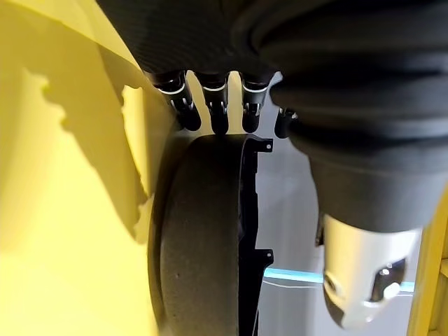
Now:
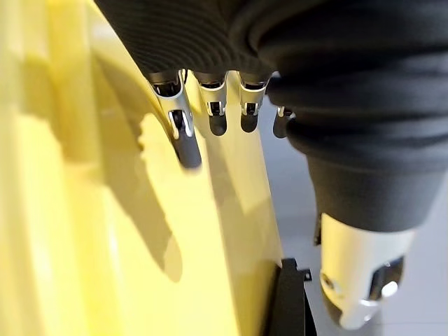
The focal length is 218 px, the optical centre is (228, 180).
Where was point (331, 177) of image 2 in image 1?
on the gripper
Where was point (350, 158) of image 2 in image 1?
on the gripper
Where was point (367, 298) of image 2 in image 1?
on the gripper
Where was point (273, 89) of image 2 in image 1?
on the gripper
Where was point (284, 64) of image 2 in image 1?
on the gripper
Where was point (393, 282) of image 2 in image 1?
on the gripper
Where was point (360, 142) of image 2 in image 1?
on the gripper
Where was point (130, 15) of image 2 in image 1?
on the gripper
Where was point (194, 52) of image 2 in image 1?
on the gripper
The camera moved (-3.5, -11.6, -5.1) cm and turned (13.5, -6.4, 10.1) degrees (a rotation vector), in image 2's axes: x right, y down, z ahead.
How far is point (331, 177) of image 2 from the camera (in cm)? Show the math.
In image 1: it moves with the camera, so can't triangulate
Depth ~ 6.0 cm
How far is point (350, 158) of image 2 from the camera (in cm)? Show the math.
In image 1: it moves with the camera, so can't triangulate
Depth ~ 5.2 cm
